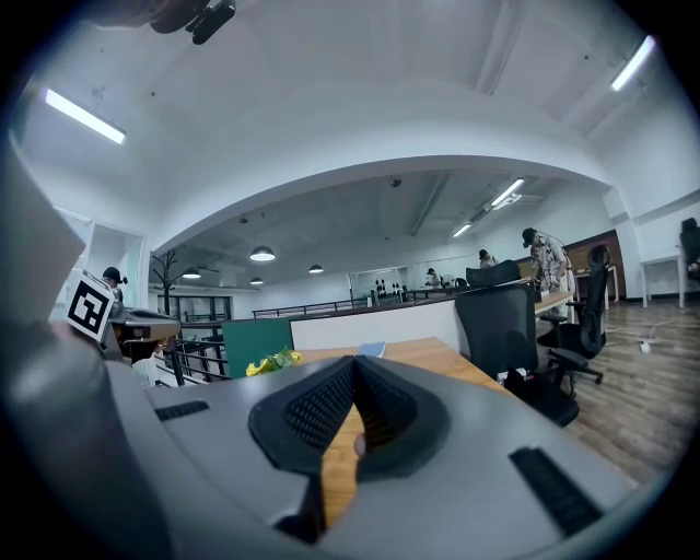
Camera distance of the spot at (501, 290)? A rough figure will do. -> 0.8 m
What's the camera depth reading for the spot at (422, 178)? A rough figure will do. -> 3.3 m
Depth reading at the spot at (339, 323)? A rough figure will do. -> 1.0 m
